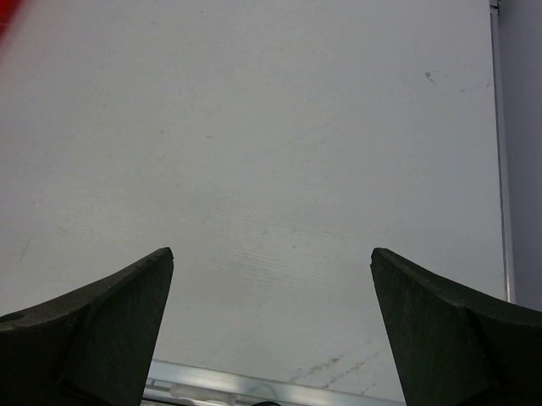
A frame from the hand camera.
more remote of the surface at (x=239, y=65) and the metal rail @ (x=254, y=381)	The surface at (x=239, y=65)
depth at the surface at (x=192, y=99)	45 centimetres
the surface at (x=268, y=365) camera range	36 centimetres
range to the surface at (x=309, y=385)	35 centimetres
distance from camera to the surface at (x=252, y=43)	49 centimetres
the surface at (x=353, y=193) depth (from camera)	43 centimetres
